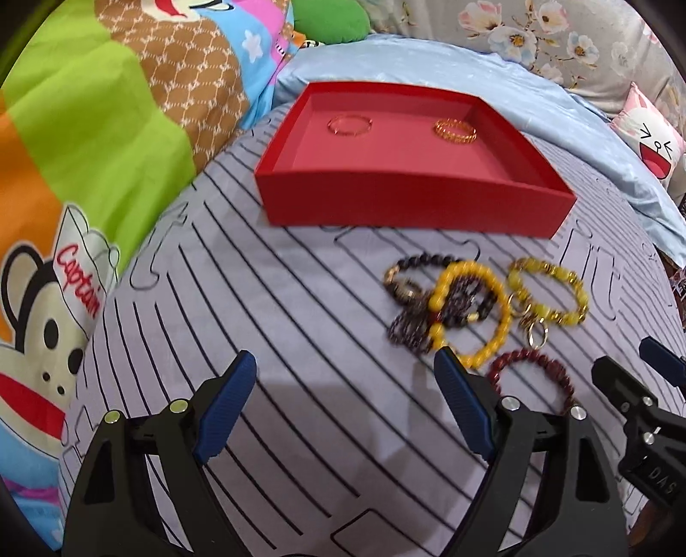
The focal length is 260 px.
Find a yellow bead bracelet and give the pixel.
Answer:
(497, 338)

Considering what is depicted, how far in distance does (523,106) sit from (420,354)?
0.512m

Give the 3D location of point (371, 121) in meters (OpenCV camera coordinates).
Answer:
(0.038, -0.203, 0.295)

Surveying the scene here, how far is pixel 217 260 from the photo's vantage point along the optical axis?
6.89 inches

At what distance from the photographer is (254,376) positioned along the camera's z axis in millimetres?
109

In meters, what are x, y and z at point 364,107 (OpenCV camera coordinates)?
(0.031, -0.238, 0.309)

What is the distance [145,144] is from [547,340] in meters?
0.386

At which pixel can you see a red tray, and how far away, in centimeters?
(386, 201), 16.5 centimeters

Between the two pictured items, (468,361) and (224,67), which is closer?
(468,361)

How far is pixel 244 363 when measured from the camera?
10.0cm

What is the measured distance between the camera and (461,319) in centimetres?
14.2

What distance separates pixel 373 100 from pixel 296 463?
15.49 inches

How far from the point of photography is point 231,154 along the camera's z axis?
26.0 centimetres

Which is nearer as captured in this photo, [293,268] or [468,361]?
[468,361]

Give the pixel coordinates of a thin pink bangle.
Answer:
(350, 125)

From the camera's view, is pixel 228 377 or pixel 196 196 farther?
pixel 196 196

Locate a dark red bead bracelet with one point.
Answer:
(553,368)

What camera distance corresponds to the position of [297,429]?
0.384 ft

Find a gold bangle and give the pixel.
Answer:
(455, 130)

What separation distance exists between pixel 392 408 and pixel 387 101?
1.180 ft

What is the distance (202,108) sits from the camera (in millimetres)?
224

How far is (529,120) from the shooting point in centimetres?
30.0

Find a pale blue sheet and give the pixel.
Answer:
(578, 142)
